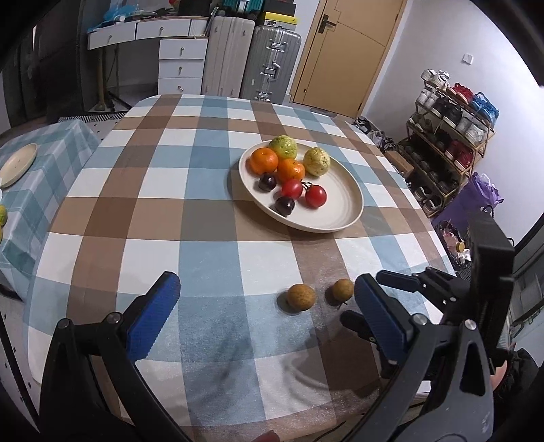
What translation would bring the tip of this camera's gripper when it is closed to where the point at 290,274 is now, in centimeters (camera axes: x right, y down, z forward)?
(3.3, 4.5, 13.7)

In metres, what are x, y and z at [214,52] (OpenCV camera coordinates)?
(-0.395, -1.232, 1.215)

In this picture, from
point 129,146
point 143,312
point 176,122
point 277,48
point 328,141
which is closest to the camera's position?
point 143,312

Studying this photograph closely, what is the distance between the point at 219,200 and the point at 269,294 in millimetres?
162

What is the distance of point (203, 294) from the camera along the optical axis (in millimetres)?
224

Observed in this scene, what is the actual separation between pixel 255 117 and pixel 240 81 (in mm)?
1210

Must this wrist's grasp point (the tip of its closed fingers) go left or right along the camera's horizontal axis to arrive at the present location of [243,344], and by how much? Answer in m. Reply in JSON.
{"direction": "left", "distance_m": 0.025}

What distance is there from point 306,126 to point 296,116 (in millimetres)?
67

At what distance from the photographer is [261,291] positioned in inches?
9.56

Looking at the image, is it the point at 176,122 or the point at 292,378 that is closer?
the point at 292,378

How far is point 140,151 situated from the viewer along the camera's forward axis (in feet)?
1.159

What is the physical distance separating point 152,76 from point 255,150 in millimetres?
2237

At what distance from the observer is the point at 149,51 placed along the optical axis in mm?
1415

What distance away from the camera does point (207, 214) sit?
0.299 m

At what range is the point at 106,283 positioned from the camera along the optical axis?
19.0 centimetres

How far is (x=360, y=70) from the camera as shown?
2.071m

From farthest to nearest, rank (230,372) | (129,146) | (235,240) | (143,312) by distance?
(129,146) > (235,240) > (230,372) > (143,312)

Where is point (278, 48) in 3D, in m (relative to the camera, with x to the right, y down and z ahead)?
(0.095, -1.312, 1.275)

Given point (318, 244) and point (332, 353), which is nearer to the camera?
point (332, 353)

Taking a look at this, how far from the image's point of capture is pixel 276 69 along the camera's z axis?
4.644 ft

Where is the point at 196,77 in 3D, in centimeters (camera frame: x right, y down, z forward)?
(-56.4, -110.6, 136.4)

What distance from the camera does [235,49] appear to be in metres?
1.226

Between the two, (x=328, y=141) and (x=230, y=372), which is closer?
(x=230, y=372)

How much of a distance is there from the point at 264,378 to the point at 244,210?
0.236 metres

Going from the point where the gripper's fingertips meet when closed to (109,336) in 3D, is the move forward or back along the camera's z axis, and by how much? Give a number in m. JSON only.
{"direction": "back", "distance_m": 0.079}

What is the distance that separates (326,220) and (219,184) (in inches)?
7.44

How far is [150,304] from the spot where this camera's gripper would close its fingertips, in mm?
75
